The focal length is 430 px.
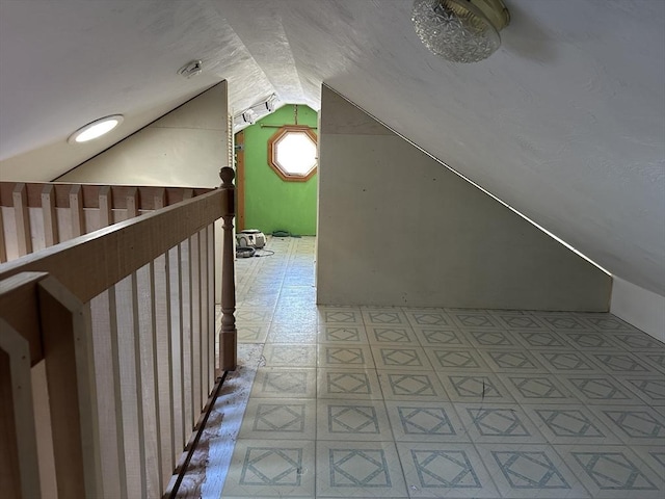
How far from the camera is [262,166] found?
630cm

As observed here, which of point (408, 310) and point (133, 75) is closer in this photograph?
point (133, 75)

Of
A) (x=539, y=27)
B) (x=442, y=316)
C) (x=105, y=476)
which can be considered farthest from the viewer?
(x=442, y=316)

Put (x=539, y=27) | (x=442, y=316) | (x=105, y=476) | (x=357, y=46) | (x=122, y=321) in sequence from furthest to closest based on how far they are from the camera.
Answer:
(x=442, y=316) > (x=357, y=46) > (x=122, y=321) > (x=105, y=476) > (x=539, y=27)

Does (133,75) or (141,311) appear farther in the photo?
(133,75)

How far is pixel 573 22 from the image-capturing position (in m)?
0.76

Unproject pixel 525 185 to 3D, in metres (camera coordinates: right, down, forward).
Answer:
(0.90, -0.30, 2.02)

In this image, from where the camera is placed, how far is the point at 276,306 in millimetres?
3312

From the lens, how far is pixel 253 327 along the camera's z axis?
2.86m

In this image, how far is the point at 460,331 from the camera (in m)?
2.91

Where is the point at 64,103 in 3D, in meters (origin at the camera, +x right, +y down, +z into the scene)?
(-1.16, -0.63, 1.86)

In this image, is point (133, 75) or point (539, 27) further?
point (133, 75)

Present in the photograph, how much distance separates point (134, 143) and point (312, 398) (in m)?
2.31

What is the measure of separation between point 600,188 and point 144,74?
2.02m

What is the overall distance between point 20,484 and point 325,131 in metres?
2.91

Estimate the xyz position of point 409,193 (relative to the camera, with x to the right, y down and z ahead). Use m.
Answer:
(0.58, -0.42, 3.22)

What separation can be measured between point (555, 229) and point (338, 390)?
1.69 meters

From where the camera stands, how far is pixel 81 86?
5.89 feet

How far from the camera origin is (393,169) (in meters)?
3.20

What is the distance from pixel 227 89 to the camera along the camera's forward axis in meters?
3.20

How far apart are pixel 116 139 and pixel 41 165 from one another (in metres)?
0.57

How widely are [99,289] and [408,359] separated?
1951mm

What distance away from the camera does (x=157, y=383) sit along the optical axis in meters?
1.20
